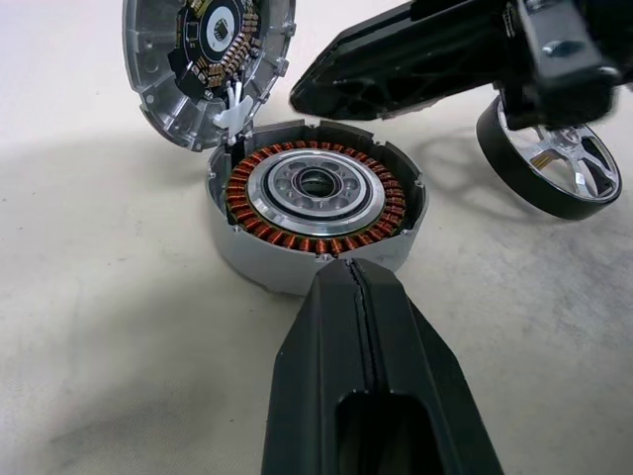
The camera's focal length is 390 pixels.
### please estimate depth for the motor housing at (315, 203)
That's 6.2 in.

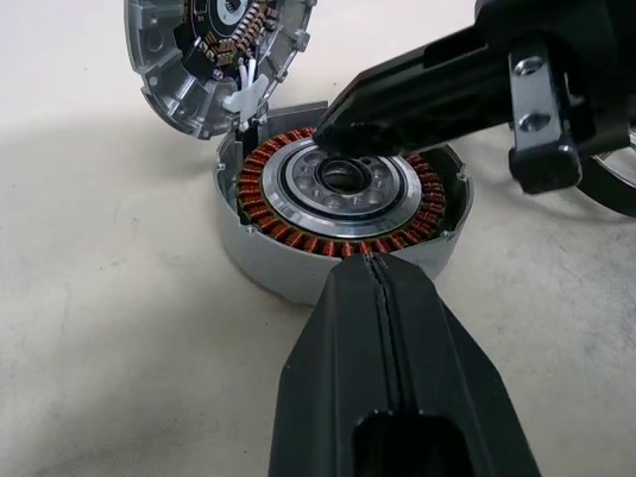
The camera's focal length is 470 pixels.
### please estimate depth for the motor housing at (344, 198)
That's 6.5 in.

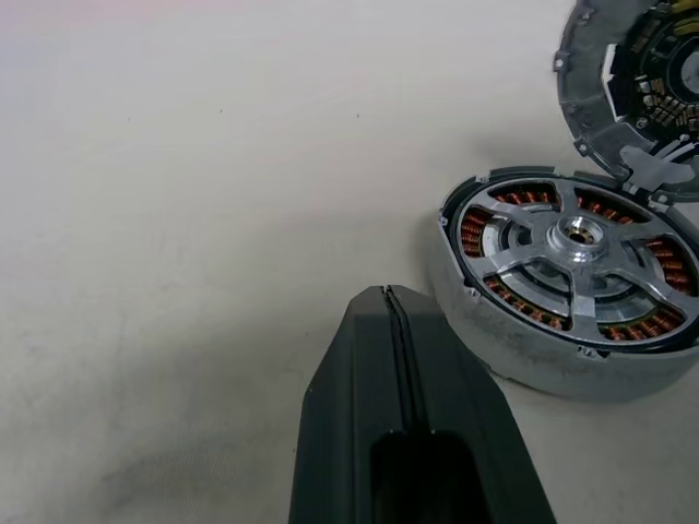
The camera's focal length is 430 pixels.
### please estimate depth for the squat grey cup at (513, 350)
That's 5.2 in.

